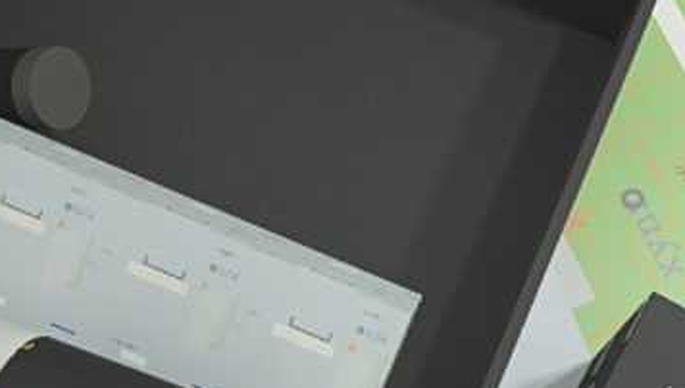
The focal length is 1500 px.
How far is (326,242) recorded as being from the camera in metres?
0.901

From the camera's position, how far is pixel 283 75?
93.5cm

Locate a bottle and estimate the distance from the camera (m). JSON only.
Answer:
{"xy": [16, 85], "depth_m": 0.833}

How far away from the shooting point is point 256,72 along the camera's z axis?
935 mm

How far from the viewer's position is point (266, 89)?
3.056ft

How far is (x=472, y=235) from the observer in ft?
2.971

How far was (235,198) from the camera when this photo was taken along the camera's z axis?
2.978 feet

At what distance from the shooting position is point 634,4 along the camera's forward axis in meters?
0.898

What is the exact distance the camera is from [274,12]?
94.9cm
